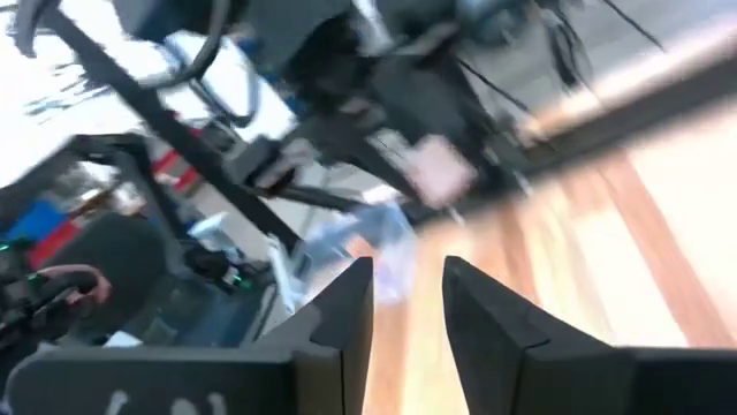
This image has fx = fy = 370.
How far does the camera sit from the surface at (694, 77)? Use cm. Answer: 47.3 cm.
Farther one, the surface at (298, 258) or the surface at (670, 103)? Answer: The surface at (298, 258).
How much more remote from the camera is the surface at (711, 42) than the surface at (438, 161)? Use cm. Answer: 26.3 cm.
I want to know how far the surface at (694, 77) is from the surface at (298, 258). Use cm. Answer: 62.9 cm.
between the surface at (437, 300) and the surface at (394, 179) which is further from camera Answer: The surface at (437, 300).
